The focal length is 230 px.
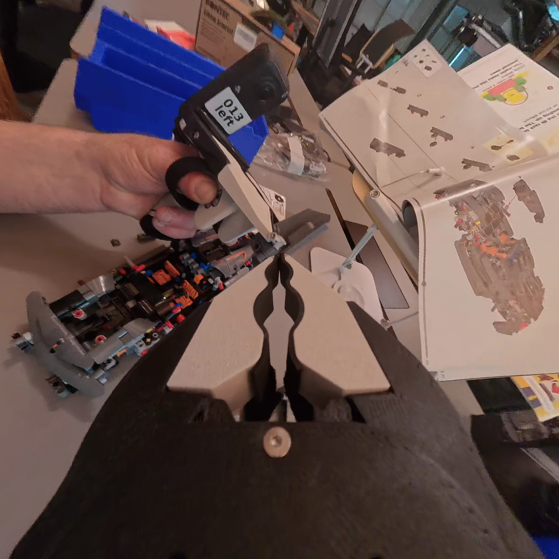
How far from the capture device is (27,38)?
0.688 metres

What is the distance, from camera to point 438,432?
0.055 m

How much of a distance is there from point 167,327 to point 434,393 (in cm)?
26.1

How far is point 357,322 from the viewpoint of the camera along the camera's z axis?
86mm

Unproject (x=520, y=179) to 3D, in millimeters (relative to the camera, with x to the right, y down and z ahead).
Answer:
(269, -111, 262)

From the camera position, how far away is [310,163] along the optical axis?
1.972ft

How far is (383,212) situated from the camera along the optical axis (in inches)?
12.65

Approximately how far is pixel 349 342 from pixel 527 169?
13.95 inches

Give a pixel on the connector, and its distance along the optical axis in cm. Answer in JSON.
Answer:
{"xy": [277, 239], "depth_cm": 16.7}

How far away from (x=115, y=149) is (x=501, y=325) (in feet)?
1.400

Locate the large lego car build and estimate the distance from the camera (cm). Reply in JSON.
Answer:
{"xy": [136, 302], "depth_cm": 24.6}

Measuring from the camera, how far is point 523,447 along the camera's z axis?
13.67 inches

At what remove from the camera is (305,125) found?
32.63 inches

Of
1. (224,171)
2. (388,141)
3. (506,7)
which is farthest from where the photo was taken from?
(506,7)

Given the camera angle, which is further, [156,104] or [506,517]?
[156,104]

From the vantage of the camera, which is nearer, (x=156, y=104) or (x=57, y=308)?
(x=57, y=308)

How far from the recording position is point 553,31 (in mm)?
4344

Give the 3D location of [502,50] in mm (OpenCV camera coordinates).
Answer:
(339, -348, 356)

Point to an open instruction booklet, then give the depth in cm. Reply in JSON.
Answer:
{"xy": [453, 242], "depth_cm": 25.7}

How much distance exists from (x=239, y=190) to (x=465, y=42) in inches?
95.93
